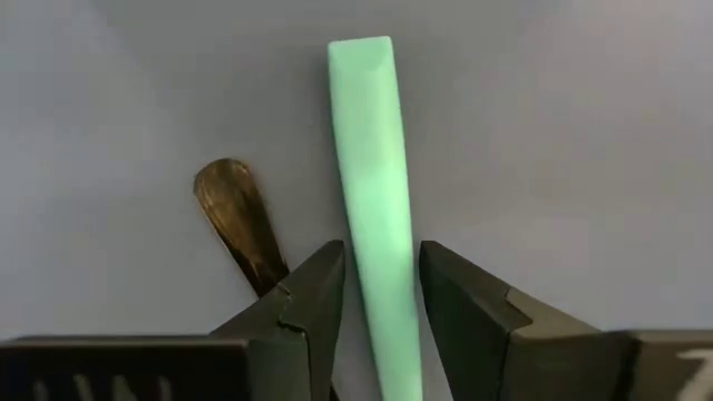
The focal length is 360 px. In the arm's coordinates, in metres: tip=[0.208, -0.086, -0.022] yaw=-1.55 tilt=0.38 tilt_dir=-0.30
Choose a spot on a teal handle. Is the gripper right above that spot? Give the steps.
Teal handle: pixel (372, 212)
Where the gripper would land: (391, 260)
Gap right in the picture ≈ -0.009 m
Gap up in the picture ≈ 0.015 m
Picture right, in the arm's axes = (cos(yaw), sin(yaw)) = (cos(-1.55), sin(-1.55)) = (0.021, -1.000)
Picture up, in the arm's axes = (-sin(yaw), cos(yaw)) = (1.000, 0.021)
Move = gap right × picture right + gap up × picture up = -0.009 × (0.021, -1.000) + 0.015 × (1.000, 0.021) = (0.015, 0.009) m
New position = tip + move = (0.208, -0.086) + (0.015, 0.009) = (0.223, -0.077) m
Distance to move = √(0.015² + 0.009²) = 0.017 m
Lined up (within 0.02 m)? 0.017 < 0.02, so yes
